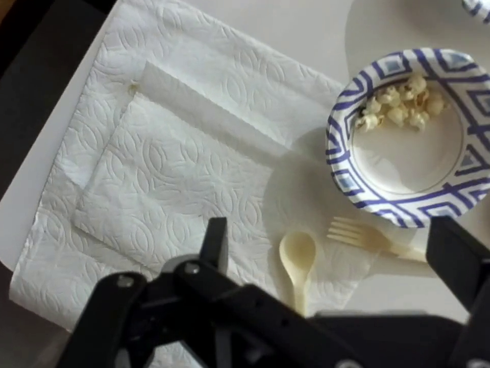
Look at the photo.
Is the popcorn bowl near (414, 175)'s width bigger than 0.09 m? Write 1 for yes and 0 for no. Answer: 1
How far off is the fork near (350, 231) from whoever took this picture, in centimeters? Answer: 35.8 cm.
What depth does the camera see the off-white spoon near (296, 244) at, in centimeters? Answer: 36.4 cm.
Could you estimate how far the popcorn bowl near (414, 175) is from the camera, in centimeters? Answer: 34.8 cm.
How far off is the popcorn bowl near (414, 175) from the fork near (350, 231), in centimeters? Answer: 7.8 cm.
